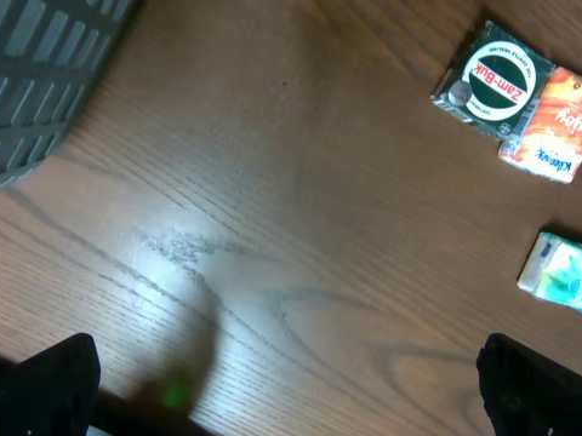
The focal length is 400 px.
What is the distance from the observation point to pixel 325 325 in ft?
1.161

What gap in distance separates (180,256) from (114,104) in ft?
0.432

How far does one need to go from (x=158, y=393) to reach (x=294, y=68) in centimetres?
31.1

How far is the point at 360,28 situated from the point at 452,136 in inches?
4.45

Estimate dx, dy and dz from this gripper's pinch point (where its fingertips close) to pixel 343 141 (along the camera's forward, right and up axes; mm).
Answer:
(223, 45, 96)

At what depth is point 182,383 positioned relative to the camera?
1.184 ft

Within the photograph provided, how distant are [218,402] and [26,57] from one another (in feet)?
1.037

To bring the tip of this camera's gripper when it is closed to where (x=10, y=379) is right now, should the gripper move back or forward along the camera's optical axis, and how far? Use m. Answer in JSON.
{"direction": "back", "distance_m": 0.023}

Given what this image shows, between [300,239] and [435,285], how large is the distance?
0.423ft

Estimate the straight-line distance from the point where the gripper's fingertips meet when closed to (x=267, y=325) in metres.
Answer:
0.264

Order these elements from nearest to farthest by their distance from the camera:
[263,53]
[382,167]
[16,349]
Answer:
[263,53], [382,167], [16,349]

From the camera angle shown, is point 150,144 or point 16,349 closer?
point 150,144

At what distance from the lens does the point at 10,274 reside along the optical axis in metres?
0.330

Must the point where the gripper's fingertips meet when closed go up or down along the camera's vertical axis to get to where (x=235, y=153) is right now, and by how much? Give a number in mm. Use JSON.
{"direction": "up", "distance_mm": 86}

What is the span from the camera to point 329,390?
36.9 cm

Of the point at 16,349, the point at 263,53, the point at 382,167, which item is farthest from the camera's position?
the point at 16,349

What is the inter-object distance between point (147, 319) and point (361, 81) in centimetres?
27.1

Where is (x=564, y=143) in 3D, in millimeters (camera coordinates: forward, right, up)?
(296, 205, 56)

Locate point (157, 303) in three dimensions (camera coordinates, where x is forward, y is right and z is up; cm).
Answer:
(34.2, -11.7, -7.5)

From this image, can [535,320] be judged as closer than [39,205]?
No

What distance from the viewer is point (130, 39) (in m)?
0.294

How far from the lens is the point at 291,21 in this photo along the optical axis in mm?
297

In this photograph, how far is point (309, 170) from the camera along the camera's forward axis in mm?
323

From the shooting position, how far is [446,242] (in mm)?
342

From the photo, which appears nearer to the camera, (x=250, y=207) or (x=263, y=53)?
(x=263, y=53)

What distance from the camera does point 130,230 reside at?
0.327 meters

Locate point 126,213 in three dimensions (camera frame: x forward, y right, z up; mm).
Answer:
(323, -136, 3)
